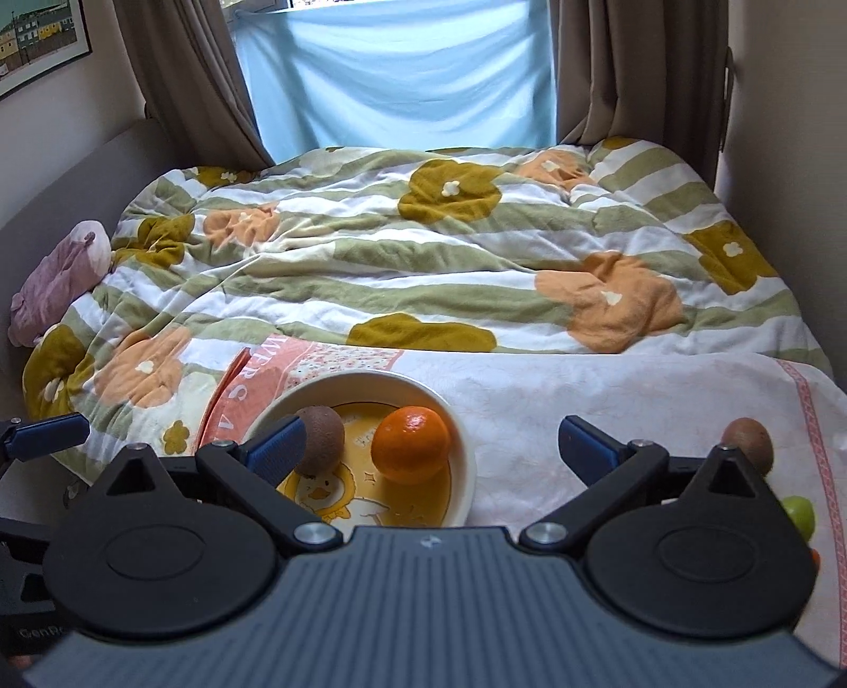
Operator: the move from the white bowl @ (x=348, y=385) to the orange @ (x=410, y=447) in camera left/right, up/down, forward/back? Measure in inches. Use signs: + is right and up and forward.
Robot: (2.3, -1.3, -3.1)
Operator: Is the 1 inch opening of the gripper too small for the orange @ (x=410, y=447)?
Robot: yep
